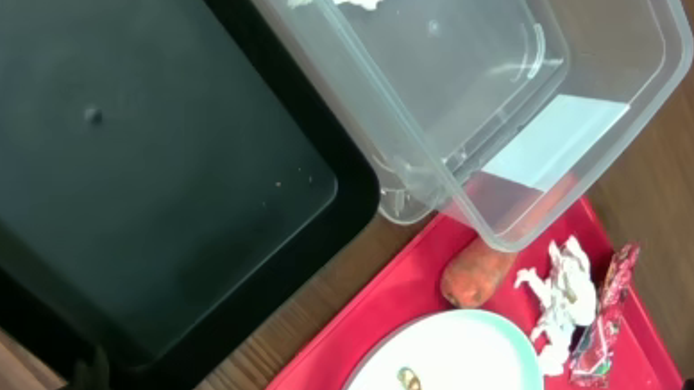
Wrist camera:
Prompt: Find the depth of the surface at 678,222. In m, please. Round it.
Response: The depth is 0.51 m.

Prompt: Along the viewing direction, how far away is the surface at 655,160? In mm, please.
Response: I'd estimate 489 mm.

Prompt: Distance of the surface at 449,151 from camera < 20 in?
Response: Yes

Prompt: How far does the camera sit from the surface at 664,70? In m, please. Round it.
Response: I'd say 0.33 m.

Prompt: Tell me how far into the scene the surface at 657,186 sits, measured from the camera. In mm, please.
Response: The surface at 657,186 sits about 494 mm away.

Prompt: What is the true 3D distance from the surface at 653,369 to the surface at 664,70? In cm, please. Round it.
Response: The distance is about 33 cm.

